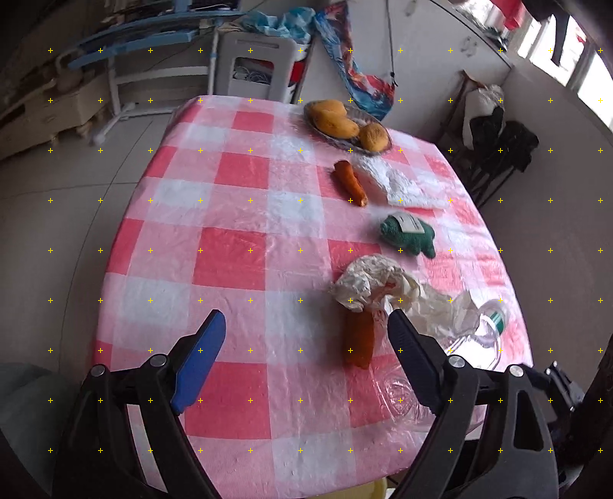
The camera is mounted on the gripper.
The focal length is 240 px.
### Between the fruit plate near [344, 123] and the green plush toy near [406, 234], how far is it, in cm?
19.0 cm

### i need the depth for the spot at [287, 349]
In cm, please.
15.6 cm

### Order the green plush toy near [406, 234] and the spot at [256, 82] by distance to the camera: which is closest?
the green plush toy near [406, 234]

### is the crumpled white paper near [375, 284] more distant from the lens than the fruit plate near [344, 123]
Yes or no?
no

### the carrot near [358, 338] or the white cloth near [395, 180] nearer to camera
the carrot

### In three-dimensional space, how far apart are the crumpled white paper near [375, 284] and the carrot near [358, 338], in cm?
4.2 cm

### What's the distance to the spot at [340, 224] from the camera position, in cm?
23.3 cm

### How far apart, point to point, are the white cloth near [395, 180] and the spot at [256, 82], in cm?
96.7 cm

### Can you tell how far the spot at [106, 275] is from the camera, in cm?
13.9 cm

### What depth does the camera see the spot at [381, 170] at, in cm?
29.9 cm

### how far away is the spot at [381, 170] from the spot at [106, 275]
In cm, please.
33.5 cm

